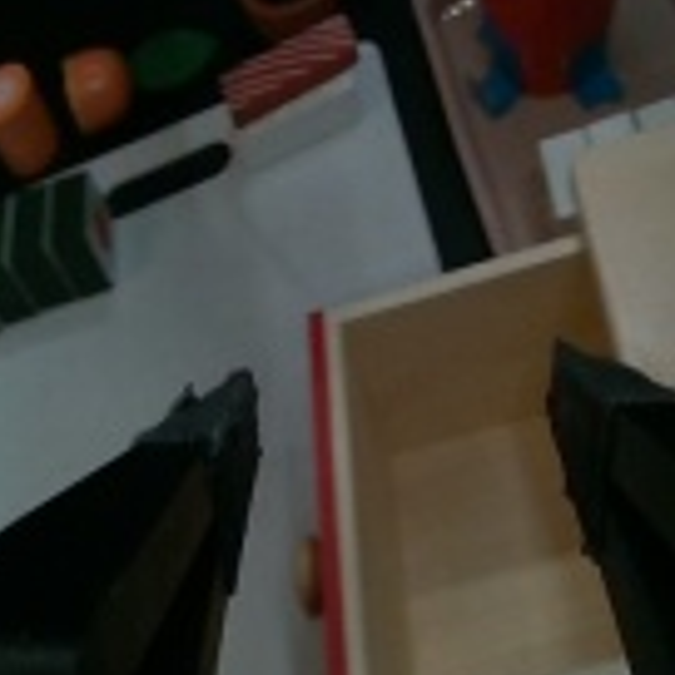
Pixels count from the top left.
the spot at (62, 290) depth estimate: 46.4 centimetres.
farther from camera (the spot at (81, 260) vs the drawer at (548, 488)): The spot at (81, 260).
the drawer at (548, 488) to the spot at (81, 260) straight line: 27.5 centimetres.
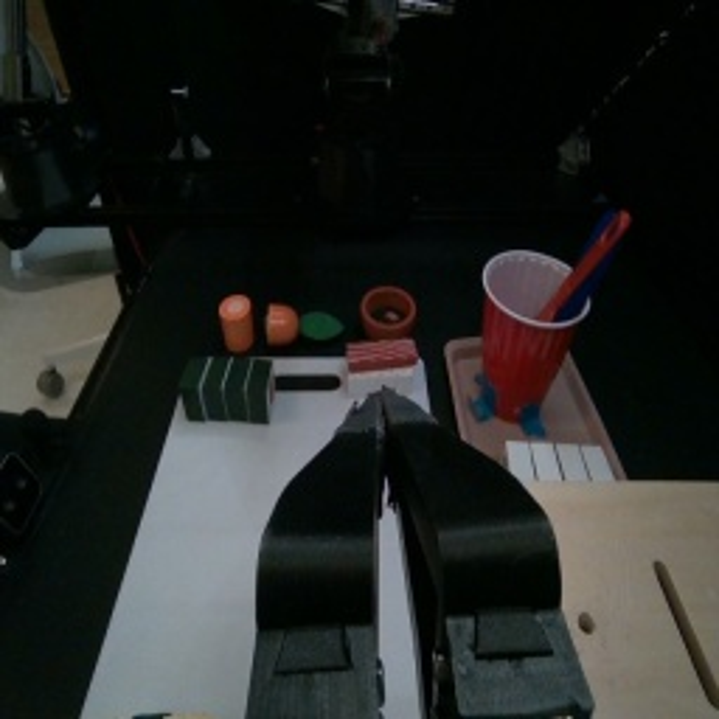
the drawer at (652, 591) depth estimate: 25.9 centimetres.
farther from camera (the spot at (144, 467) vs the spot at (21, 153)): The spot at (21, 153).
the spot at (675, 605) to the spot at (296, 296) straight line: 52.7 centimetres.
